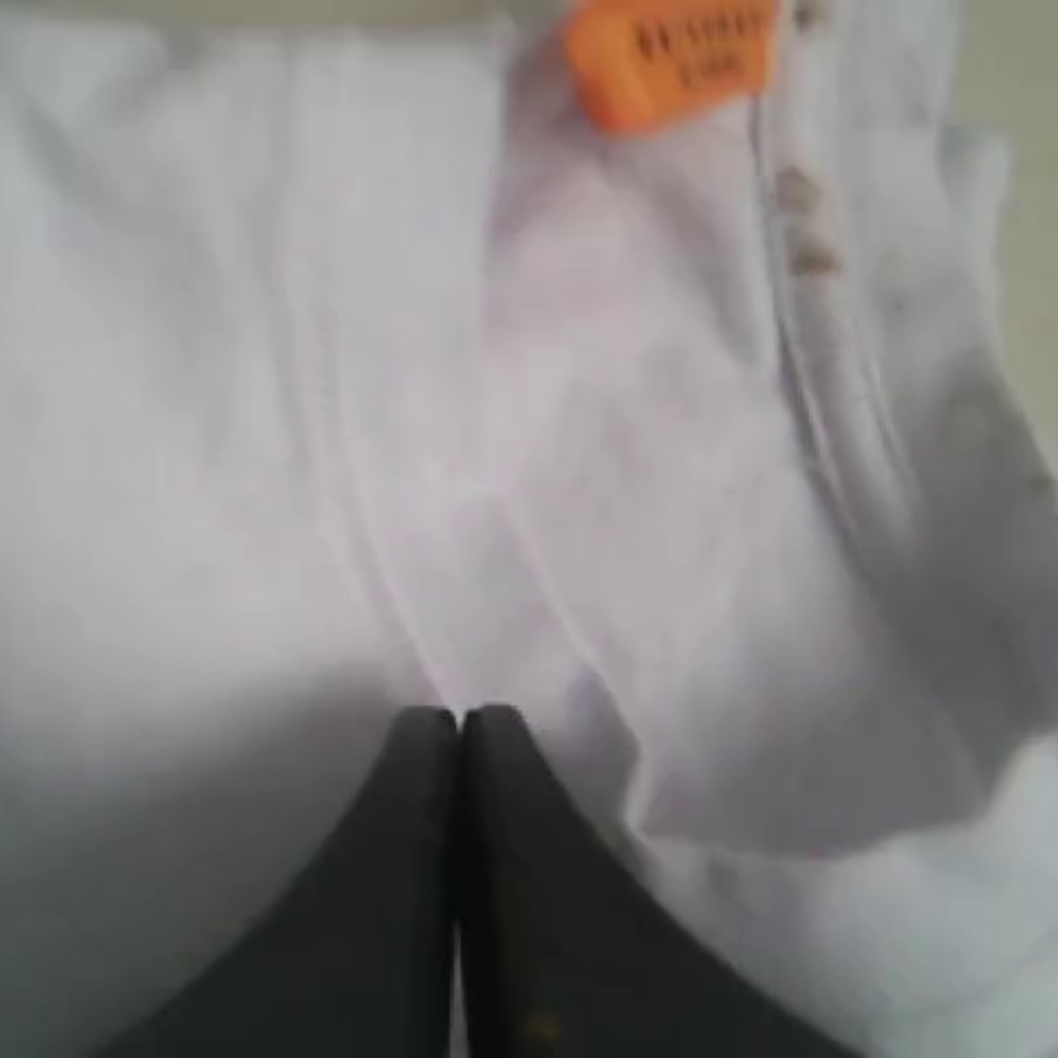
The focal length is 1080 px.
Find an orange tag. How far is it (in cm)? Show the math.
Pixel: (655, 60)
Edge pixels: (574, 67), (770, 67)
Apparent size = 770 − 574 = 196 px
True size ≈ 3.5 cm
Distance = focal length × true size ÷ apparent size = 1080 × 3.5 ÷ 196 = 19.3 cm
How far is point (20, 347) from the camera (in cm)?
17.4
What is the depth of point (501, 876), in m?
0.083
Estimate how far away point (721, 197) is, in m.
0.181
